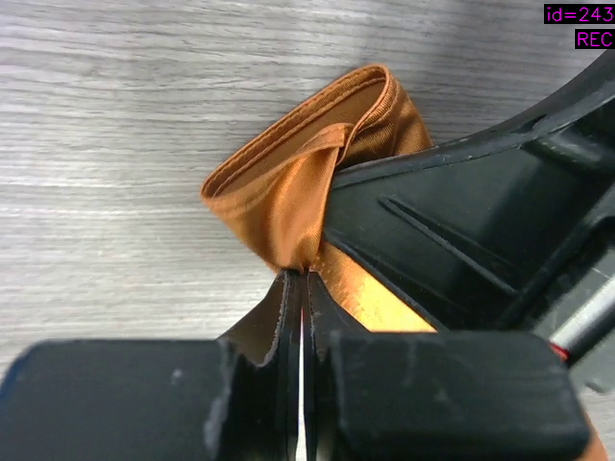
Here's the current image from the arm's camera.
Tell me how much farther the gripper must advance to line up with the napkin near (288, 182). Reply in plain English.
Projected onto the approach axis, the distance from the fingertips to the napkin near (288, 182) comes to 1.7 centimeters.
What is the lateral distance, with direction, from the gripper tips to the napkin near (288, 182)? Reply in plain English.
The left/right displacement of the napkin near (288, 182) relative to the tool tip is 0.3 centimeters to the left.
